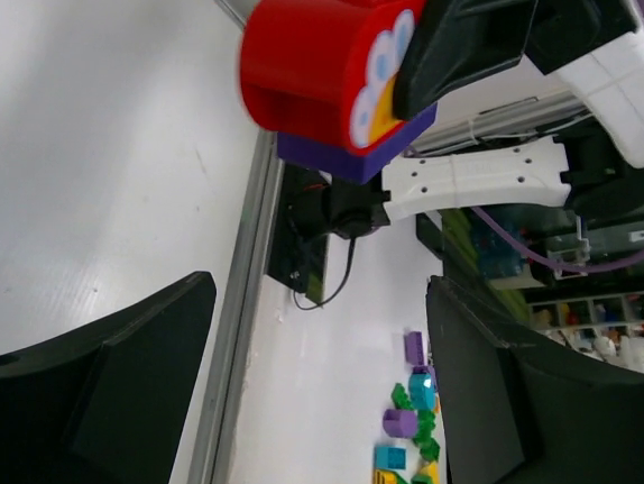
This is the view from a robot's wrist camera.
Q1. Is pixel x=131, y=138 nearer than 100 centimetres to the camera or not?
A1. Yes.

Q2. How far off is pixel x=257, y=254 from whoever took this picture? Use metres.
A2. About 0.531 metres.

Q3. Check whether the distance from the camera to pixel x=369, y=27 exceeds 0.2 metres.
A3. No.

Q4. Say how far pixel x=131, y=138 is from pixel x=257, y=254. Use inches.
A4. About 7.5 inches.

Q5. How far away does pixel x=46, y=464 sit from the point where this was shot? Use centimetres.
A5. About 7.0 centimetres.

